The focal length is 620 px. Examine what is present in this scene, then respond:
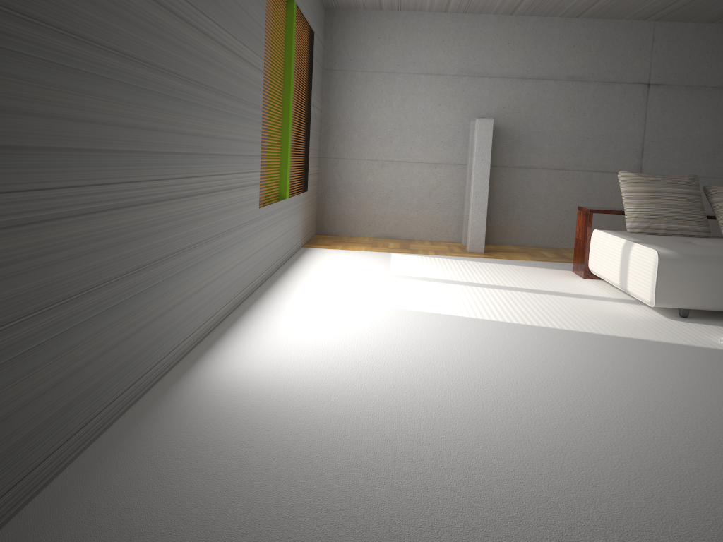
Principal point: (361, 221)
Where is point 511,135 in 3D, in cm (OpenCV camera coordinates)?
(207, -118, 863)

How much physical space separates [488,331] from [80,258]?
279 centimetres

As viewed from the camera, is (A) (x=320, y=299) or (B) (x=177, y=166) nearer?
(B) (x=177, y=166)

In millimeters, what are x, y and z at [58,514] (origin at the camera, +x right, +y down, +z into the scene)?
(-908, 880, 1869)

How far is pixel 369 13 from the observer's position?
8.57 meters

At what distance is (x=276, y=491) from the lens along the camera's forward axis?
2059 mm

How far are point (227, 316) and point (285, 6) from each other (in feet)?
10.8

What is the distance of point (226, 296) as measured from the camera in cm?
413

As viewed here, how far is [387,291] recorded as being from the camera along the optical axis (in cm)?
529

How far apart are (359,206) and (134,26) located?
21.1ft

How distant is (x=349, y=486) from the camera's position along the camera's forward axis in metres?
2.12

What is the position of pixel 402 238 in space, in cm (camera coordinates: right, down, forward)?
(59, 24, 885)

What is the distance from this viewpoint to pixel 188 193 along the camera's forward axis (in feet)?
10.7

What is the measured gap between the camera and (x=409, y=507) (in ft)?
6.59

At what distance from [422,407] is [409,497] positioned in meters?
0.78

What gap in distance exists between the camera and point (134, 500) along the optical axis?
6.44 ft

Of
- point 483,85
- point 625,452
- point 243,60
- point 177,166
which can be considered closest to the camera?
point 625,452

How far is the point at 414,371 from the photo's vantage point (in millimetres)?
3302

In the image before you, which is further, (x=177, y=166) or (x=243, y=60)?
(x=243, y=60)

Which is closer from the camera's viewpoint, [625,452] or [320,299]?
[625,452]

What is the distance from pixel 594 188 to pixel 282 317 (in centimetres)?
587

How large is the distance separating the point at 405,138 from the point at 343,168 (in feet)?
3.16

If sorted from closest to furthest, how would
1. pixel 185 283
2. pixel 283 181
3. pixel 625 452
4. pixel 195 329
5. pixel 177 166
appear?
1. pixel 625 452
2. pixel 177 166
3. pixel 185 283
4. pixel 195 329
5. pixel 283 181
